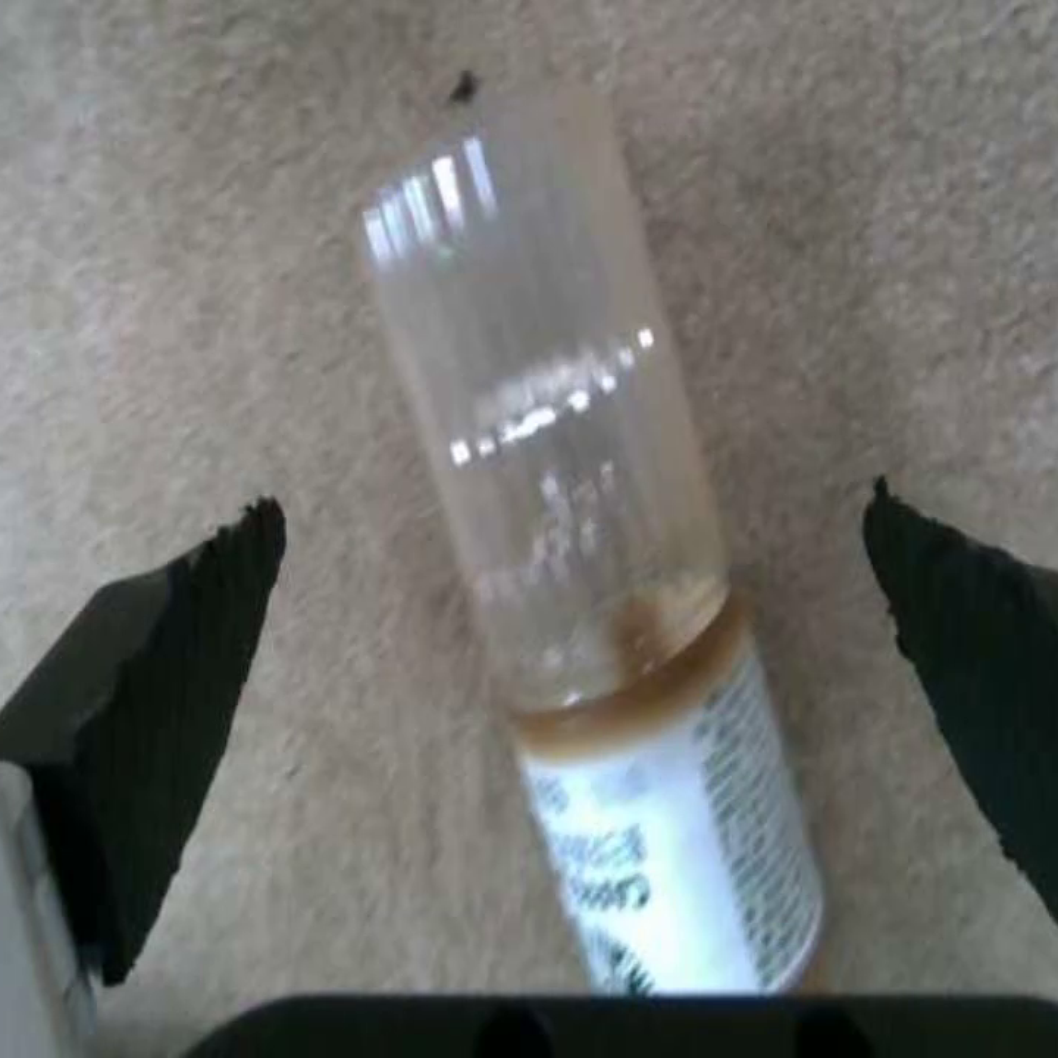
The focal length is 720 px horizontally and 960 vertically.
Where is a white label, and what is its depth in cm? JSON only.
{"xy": [675, 832], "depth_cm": 13.2}
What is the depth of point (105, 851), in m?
0.075
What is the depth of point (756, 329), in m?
0.161
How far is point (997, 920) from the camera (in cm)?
16.6
